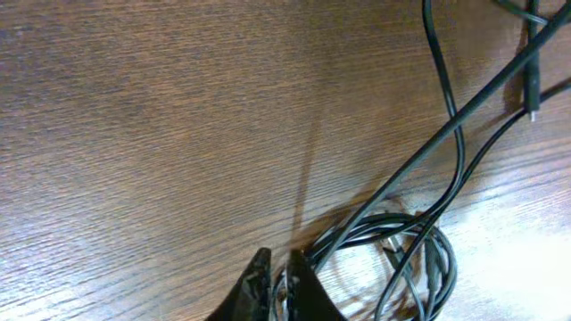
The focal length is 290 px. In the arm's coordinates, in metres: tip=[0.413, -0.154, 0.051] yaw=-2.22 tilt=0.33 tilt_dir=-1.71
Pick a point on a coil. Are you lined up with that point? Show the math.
Coil: at (426, 259)
Going straight down, the gripper lands at: (251, 193)
Error right in the picture ~ 0.120 m
Error up in the picture ~ -0.061 m
Picture right, in the arm's axes = (cos(yaw), sin(yaw)) = (cos(-2.22), sin(-2.22)) = (-0.605, -0.797)
Picture up, in the arm's axes = (-sin(yaw), cos(yaw)) = (0.797, -0.605)
Move = error right * picture right + error up * picture up = 0.120 * (-0.605, -0.797) + (-0.061) * (0.797, -0.605) = (-0.121, -0.059) m
Goal = tip + move = (0.413, -0.154) + (-0.121, -0.059) = (0.292, -0.213) m
Distance to move = sqrt((-0.121)**2 + (-0.059)**2) = 0.135 m
Lined up (within 0.02 m)? 0.135 >= 0.02, so no
